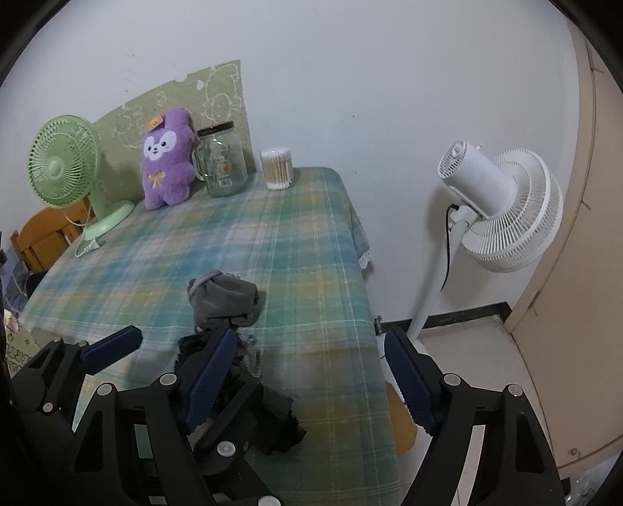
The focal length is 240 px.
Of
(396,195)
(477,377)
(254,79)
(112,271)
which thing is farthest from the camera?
(477,377)

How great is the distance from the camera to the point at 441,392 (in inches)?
2.52

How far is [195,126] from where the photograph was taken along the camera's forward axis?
1.410 ft

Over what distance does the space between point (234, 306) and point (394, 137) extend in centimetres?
49.8

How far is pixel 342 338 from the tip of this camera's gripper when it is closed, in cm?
5.8

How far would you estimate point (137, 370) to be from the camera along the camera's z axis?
0.528 ft

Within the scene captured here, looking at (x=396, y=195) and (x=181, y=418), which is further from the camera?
(x=396, y=195)

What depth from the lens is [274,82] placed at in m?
0.382

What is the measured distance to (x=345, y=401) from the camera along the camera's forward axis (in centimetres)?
14.0

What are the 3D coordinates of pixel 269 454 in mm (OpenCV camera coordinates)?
(-24, 110, 110)

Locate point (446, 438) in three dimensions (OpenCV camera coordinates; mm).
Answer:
(36, 45, 44)

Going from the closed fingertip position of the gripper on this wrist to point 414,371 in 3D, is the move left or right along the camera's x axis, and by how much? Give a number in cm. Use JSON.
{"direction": "right", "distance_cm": 3.7}

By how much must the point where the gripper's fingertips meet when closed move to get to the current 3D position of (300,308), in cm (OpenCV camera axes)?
(-0.9, -0.2, 7.7)

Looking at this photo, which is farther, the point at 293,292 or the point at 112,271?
the point at 112,271

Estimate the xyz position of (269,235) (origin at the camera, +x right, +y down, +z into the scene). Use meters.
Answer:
(-0.051, -0.042, 0.301)

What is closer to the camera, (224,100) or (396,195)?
(224,100)

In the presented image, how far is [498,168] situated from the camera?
0.325 meters

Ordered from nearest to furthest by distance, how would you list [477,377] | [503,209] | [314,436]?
[314,436] < [503,209] < [477,377]

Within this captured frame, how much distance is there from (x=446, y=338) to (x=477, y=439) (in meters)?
0.486

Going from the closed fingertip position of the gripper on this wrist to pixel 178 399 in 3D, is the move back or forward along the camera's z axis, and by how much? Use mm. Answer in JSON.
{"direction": "back", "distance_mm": 64}

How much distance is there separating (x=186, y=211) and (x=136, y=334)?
328mm

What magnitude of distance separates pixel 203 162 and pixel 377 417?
1.532 feet

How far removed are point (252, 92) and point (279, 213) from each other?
0.303 metres

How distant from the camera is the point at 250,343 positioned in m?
0.183

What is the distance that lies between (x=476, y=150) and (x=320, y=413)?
464mm

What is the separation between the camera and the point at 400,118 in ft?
1.408

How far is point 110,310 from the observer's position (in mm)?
219
